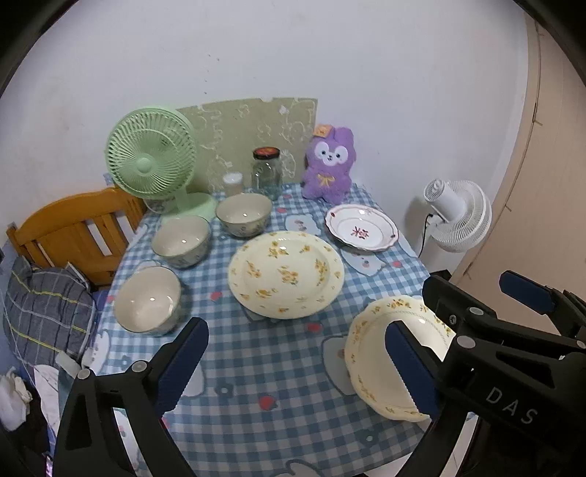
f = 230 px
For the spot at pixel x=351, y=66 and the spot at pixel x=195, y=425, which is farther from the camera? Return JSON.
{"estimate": "spot at pixel x=351, y=66"}
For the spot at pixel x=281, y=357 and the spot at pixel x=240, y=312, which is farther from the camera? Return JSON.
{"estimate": "spot at pixel x=240, y=312"}
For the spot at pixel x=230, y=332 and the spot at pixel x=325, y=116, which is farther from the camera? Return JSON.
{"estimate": "spot at pixel x=325, y=116"}
